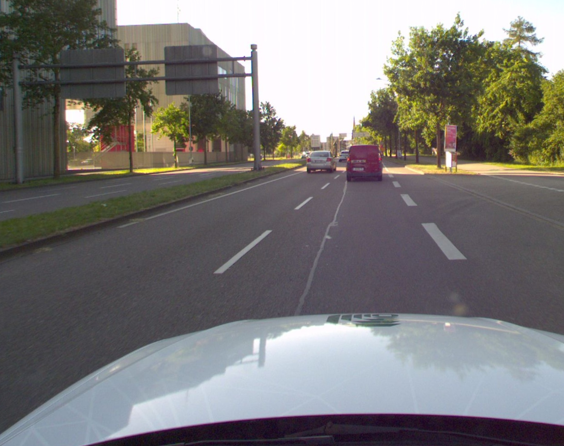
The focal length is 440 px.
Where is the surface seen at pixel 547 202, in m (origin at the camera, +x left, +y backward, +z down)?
(-7.12, -10.88, -0.46)

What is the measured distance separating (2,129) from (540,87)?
148 ft

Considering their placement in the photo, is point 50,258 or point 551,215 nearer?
point 50,258

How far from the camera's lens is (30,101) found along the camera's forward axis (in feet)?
109

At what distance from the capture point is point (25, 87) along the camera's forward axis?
32.0 meters

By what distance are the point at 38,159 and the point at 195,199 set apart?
3281cm

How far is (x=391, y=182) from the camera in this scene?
63.7 ft

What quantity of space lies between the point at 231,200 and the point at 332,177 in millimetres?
11057

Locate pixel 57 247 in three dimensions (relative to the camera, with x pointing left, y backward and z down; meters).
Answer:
(3.49, -7.91, 0.32)

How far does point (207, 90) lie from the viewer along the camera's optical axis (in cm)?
2727

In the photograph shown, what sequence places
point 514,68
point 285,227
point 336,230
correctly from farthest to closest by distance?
1. point 514,68
2. point 285,227
3. point 336,230

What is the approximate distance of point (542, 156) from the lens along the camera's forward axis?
89.2ft

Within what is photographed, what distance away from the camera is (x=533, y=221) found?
8471mm

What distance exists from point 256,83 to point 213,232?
1958 cm

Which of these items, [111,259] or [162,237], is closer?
[111,259]

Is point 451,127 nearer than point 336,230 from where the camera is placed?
No

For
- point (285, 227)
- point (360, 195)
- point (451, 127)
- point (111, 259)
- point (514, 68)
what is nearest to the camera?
point (111, 259)

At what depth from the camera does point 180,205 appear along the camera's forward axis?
13159mm

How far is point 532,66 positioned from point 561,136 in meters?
14.5

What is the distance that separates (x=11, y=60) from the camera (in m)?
30.8

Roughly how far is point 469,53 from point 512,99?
12.6m

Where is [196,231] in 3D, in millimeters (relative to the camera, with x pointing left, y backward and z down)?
(1593, -9093, 106)

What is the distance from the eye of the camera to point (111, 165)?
52.3 m
